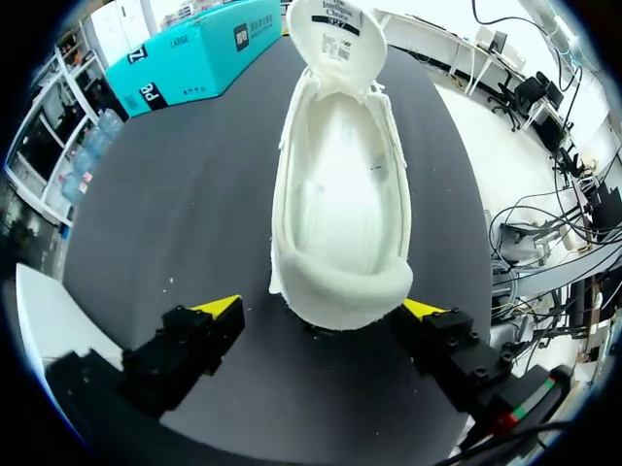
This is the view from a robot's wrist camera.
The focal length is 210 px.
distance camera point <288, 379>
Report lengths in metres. ~0.138 metres
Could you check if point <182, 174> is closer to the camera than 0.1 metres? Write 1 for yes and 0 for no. 0
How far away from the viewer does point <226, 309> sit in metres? ~0.086 metres
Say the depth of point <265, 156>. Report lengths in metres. ~0.217 metres
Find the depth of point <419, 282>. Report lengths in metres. ~0.170 metres
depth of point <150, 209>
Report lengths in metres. ~0.192 metres
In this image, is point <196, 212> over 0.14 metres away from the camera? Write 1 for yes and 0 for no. 1
